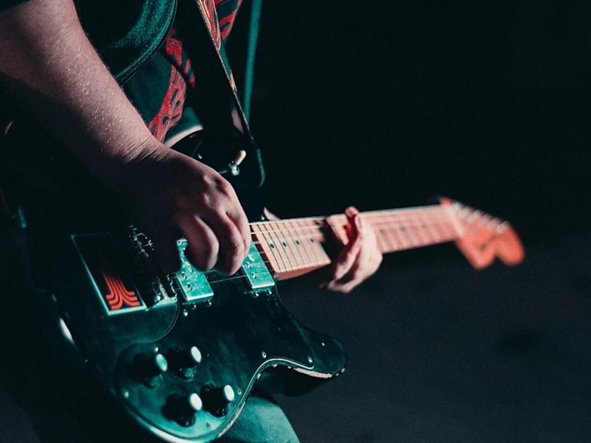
Between the guitar headstock located at (483, 236) and the guitar neck located at (316, 233), what's closest to the camera? Answer in a sentence. -> Comparing the guitar headstock located at (483, 236) with the guitar neck located at (316, 233), the nearer to the camera is the guitar neck.
Check: the point at (189, 66) nearer than 0.31 m to camera? Return a boolean. -> false
Give me the depth of the point at (86, 241). Measure in m. Answer in a sentence. -> Seen from the camera, the point at (86, 241) lies at a depth of 0.65 m.
For this image, determine the depth of the point at (537, 351). Measure in m. Answer in a sentence. -> Seen from the camera, the point at (537, 351) lies at a depth of 1.27 m.
What distance is the point at (350, 168) from the camera at, in m? Answer in a sentence. -> In camera coordinates, the point at (350, 168) has a depth of 1.37 m.
Can you estimate how far the guitar neck located at (316, 233) is from the point at (86, 241), in m? Answer in a sentence. -> A straight line from the point at (86, 241) to the guitar neck located at (316, 233) would be 0.29 m long.
